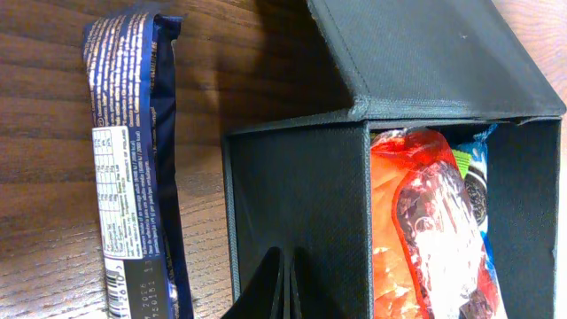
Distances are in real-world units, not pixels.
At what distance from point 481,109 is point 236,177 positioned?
0.331 ft

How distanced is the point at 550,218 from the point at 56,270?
27.0 cm

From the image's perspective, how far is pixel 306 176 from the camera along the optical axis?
0.088 meters

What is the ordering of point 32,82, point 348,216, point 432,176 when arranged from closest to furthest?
point 348,216 < point 32,82 < point 432,176

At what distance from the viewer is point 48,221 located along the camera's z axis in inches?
3.90

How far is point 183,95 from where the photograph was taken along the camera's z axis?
12.4 cm

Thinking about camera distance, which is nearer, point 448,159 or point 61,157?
point 61,157

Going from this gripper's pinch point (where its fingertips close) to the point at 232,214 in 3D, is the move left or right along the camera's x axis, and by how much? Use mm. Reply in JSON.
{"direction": "left", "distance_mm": 24}

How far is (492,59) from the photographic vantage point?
0.140 metres

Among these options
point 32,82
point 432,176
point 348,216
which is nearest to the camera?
point 348,216

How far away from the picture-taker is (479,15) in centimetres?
17.9

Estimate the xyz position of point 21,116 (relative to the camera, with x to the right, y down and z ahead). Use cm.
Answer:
(-8.7, -1.4, 9.4)

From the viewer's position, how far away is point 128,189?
3.37 inches

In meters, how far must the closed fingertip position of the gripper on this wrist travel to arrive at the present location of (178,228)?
0.038

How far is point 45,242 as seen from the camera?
9.9 centimetres

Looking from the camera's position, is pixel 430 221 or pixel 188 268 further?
pixel 188 268

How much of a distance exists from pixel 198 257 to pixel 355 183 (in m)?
0.090

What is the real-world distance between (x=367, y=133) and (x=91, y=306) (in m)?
0.117

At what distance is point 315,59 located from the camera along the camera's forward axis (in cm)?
16.5

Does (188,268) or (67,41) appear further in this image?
(188,268)

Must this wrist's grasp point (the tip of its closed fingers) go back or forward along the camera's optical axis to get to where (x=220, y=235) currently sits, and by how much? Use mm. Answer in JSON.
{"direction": "forward", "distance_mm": 41}

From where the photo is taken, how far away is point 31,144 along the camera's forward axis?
0.314 feet

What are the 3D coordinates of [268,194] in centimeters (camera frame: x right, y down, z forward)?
(-0.6, 1.3, 10.7)

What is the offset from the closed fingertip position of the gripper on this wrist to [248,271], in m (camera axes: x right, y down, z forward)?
(-0.016, 0.016, 0.034)

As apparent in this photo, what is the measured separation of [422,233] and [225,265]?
0.292 feet

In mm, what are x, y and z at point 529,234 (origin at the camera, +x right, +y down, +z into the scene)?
(169, 52, 197)
